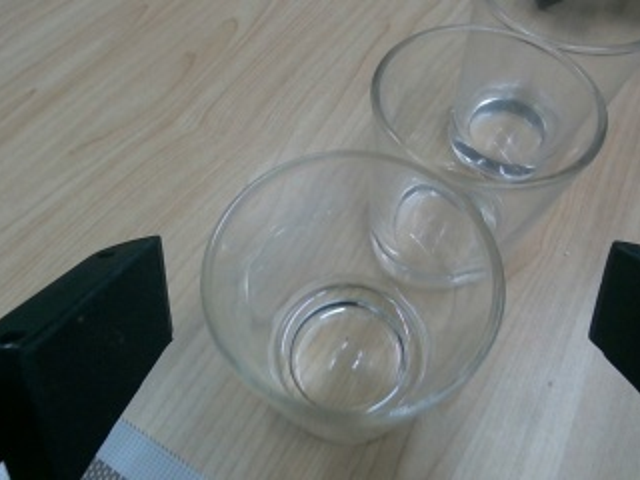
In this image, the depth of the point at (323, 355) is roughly 17.3 cm.
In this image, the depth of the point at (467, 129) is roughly 23.4 cm.
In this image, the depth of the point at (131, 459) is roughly 16.4 cm.
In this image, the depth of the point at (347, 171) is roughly 21.3 cm.
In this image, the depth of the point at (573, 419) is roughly 16.3 cm.
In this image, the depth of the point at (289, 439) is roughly 16.5 cm.
